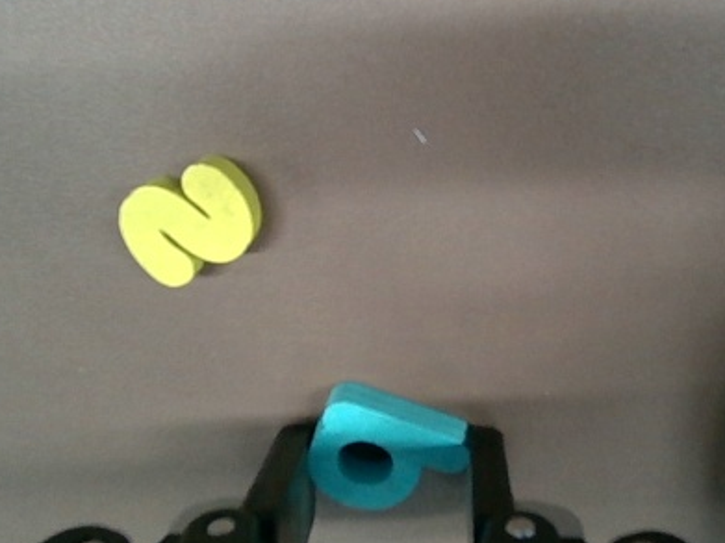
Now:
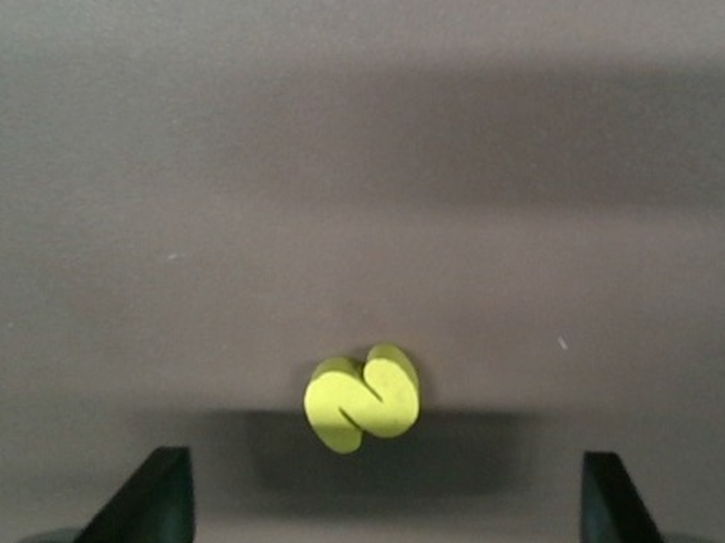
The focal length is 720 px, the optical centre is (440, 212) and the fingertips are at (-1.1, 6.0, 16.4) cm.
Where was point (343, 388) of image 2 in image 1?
[162, 207]
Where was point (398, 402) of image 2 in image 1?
[227, 217]
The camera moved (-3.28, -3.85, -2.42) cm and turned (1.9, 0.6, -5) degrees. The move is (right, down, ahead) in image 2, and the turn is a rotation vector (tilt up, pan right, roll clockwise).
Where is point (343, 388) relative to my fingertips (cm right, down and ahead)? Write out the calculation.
Same point in image 1: (162, 207)
Lens distortion: small
Without the rotation = (162, 207) rotated by (-1.9, -0.6, 5) degrees = (154, 206)
Disparity in x = 154 - 343 = -189 px
Pixels from centre = 154 - 440 = -286 px
Depth = (focal length * move right - pixels from centre * move ahead) / disparity = (720 * (-3.28) - (-286) * (-2.42)) / (-189) = (-2361.6 - 692.12) / (-189) = -3053.72 / (-189) = 16.2 cm
Right of the camera = (x - centre x) * depth / focal length = (343 - 440) * 16.2 / 720 = -2.2 cm
Down from the camera = (y - centre y) * depth / focal length = (388 - 212) * 16.2 / 720 = 4.0 cm
Offset = (right, down, depth) - fingertips = (-2.2, 4.0, 16.2) - (-1.1, 6.0, 16.4) = (-1.1, -2.0, -0.2) cm
Between the fingers? no
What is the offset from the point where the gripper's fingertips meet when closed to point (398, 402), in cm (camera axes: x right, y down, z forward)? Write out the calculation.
Same point in image 1: (227, 217)
Lens distortion: small
Without the rotation = (227, 217) rotated by (-1.9, -0.6, 5) degrees = (218, 222)
Disparity in x = 218 - 398 = -180 px
Pixels from centre = 218 - 440 = -222 px
Depth = (focal length * move right - pixels from centre * move ahead) / disparity = (720 * (-3.28) - (-222) * (-2.42)) / (-180) = (-2361.6 - 537.24) / (-180) = -2898.84 / (-180) = 16.1 cm
Right of the camera = (x - centre x) * depth / focal length = (398 - 440) * 16.1 / 720 = -0.9 cm
Down from the camera = (y - centre y) * depth / focal length = (402 - 212) * 16.1 / 720 = 4.2 cm
Offset = (right, down, depth) - fingertips = (-0.9, 4.2, 16.1) - (-1.1, 6.0, 16.4) = (0.2, -1.8, -0.3) cm
Between the fingers? maybe
